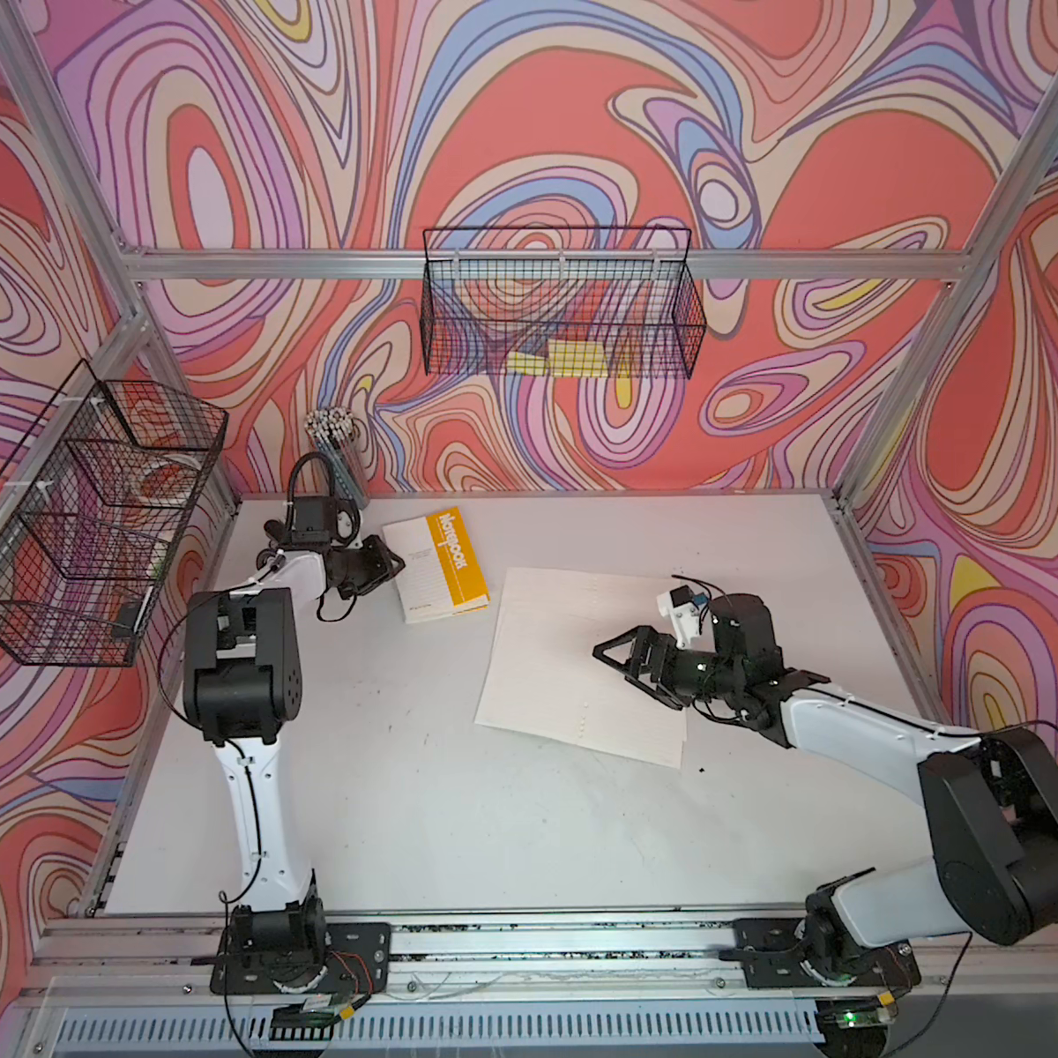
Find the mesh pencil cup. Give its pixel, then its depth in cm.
(334, 428), 106.7 cm
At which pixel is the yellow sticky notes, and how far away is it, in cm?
(559, 359), 83.7 cm
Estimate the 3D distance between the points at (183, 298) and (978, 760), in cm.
109.3
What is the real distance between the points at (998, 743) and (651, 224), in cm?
75.4
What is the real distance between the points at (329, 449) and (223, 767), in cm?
60.8
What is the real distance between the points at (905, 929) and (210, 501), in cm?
119.1
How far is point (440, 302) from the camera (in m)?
0.986
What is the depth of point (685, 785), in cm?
89.0
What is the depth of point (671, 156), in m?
0.839
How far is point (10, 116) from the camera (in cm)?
72.9
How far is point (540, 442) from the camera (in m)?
1.184
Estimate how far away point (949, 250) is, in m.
0.909
